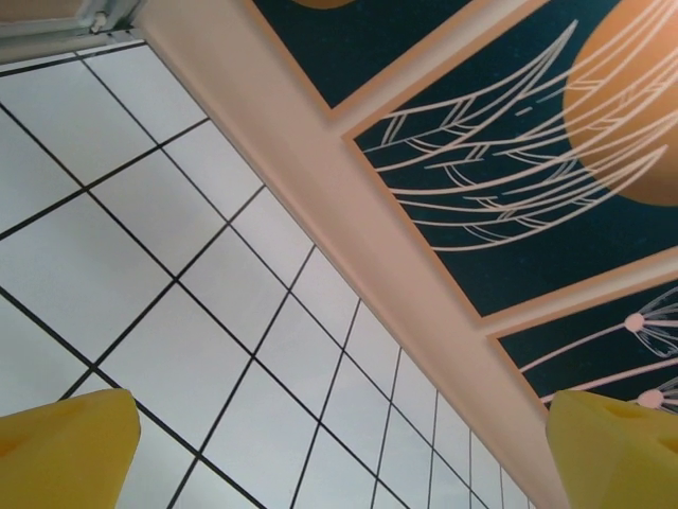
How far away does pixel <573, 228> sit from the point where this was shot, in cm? 49.0 centimetres
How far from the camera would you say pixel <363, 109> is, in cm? 47.9 centimetres
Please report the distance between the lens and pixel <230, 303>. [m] 0.396 metres
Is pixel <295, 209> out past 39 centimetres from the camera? Yep
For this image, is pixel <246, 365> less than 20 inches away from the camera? Yep
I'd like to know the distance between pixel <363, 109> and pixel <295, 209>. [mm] 154 millimetres
